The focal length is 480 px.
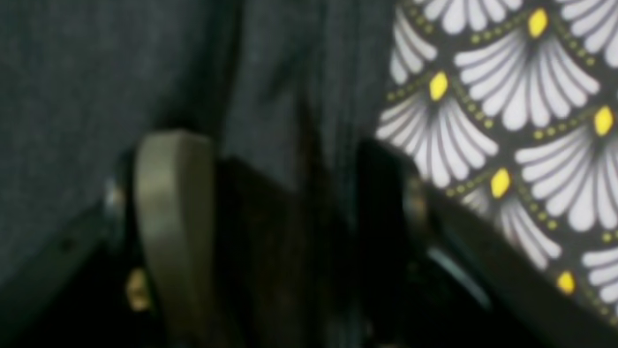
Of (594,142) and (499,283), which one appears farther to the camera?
(594,142)

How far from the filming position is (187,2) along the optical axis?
0.118 m

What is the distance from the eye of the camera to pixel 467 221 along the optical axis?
0.276 ft

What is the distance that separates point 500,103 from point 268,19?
5.9 centimetres

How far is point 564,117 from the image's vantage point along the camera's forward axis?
0.120m

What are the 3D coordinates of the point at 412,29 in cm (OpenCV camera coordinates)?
(2.5, -3.5, 12.4)

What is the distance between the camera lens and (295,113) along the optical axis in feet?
0.366

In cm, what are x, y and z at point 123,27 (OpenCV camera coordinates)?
(-4.5, -3.5, 11.8)

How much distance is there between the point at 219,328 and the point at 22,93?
0.249 feet

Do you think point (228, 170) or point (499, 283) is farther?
point (228, 170)

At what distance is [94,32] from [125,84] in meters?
0.015

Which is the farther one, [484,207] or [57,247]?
[484,207]

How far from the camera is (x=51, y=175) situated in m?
0.116

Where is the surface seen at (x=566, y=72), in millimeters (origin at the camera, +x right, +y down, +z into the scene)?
(62, -24, 122)

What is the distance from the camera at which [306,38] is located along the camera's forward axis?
0.114 metres

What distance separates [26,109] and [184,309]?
7.0 centimetres

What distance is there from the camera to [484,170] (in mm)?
120

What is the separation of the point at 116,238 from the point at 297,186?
1.71 inches

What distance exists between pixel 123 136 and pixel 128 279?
0.047 meters

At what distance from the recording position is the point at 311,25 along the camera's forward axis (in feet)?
0.374

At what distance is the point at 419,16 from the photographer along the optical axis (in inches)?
4.94
